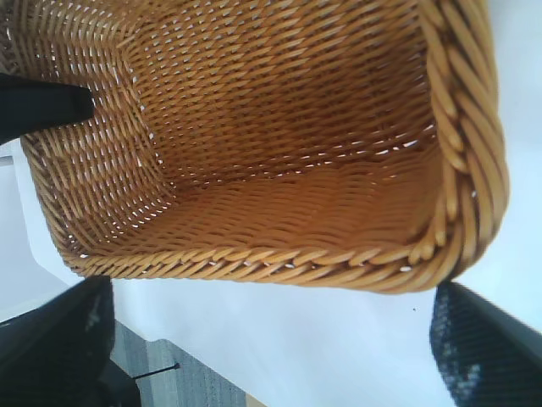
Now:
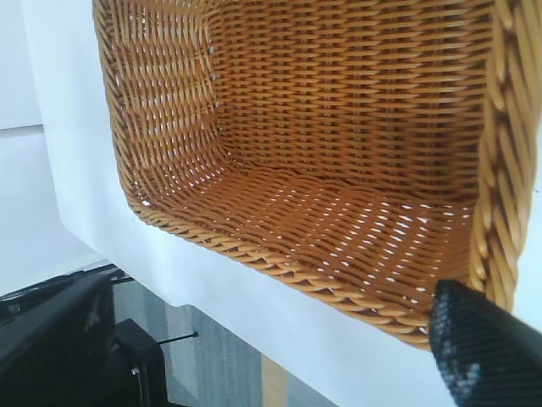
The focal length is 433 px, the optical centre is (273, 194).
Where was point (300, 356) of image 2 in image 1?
[278, 389]
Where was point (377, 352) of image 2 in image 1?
[355, 381]
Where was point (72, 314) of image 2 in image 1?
on the gripper
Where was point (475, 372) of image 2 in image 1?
on the gripper
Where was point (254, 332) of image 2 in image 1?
[231, 366]
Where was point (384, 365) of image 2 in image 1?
[362, 395]
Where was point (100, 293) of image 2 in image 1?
on the gripper
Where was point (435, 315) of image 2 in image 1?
on the gripper
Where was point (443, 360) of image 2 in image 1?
on the gripper
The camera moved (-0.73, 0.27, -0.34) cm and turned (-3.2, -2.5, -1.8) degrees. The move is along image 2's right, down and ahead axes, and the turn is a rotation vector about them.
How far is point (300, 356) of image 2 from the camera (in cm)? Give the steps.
Match in image 1: (278, 389)
Lens distortion: small
Without the rotation = (278, 389) rotated by (3.2, 2.5, 1.8) degrees = (291, 361)
Parallax in x = 291 - 300 = -9 px, too small to triangulate
Depth ≈ 36.3 cm
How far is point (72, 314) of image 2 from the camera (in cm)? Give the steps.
Match in image 1: it moves with the camera, so can't triangulate
Depth ≈ 9.7 cm
